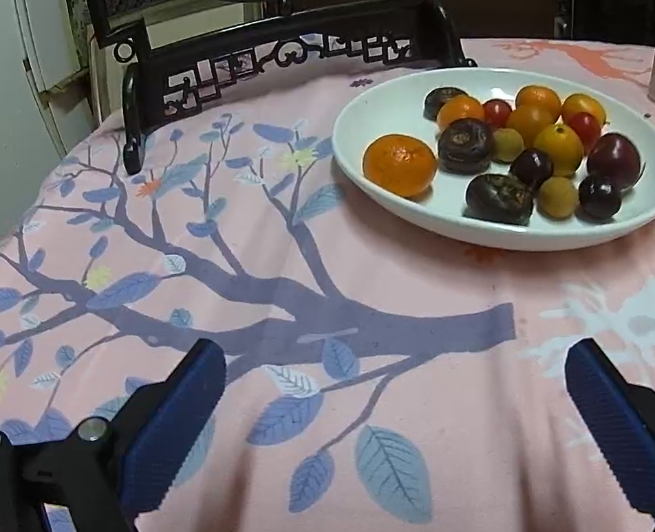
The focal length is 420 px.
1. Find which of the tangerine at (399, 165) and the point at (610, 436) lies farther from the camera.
the tangerine at (399, 165)
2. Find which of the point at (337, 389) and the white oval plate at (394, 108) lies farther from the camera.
the white oval plate at (394, 108)
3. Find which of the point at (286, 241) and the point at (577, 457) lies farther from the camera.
the point at (286, 241)
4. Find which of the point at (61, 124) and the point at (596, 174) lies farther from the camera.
the point at (61, 124)
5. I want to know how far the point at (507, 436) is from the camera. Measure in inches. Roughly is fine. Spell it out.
six inches
